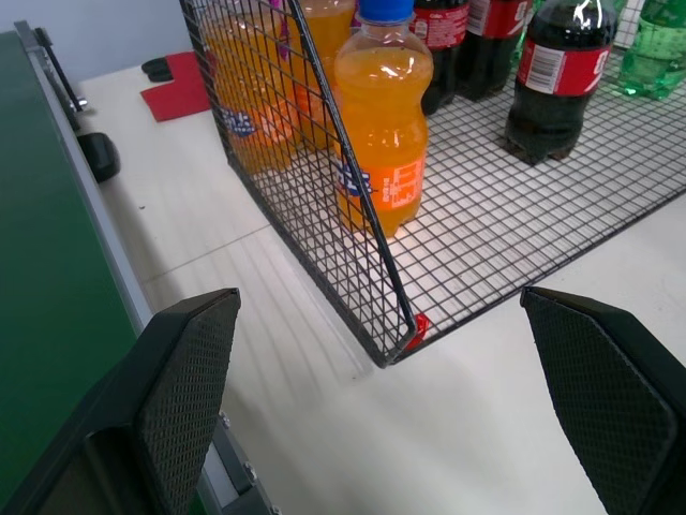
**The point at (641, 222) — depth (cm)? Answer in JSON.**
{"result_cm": 30.3}

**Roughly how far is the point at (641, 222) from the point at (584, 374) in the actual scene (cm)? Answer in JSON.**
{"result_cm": 28.6}

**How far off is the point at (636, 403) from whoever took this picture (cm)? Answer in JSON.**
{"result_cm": 6.5}

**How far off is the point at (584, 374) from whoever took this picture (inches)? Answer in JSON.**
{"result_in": 3.1}

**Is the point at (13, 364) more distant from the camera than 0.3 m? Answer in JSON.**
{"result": false}

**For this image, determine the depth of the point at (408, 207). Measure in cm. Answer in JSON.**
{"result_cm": 28.7}

